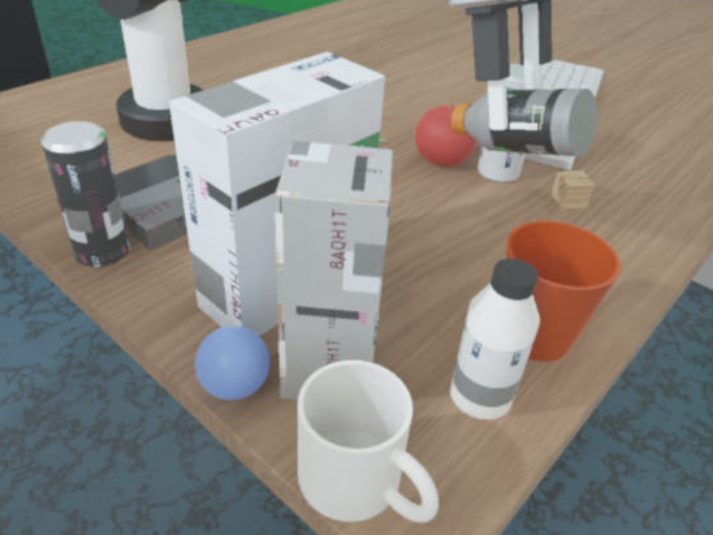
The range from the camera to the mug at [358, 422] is 460 mm.
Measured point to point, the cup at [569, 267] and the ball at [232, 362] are 304 mm apart.
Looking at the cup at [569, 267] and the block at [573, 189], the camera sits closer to the cup.
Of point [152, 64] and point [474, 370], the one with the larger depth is point [152, 64].
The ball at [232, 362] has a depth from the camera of 452 mm.
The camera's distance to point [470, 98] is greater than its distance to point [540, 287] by 484 mm.
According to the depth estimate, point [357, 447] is 456 mm from the camera.
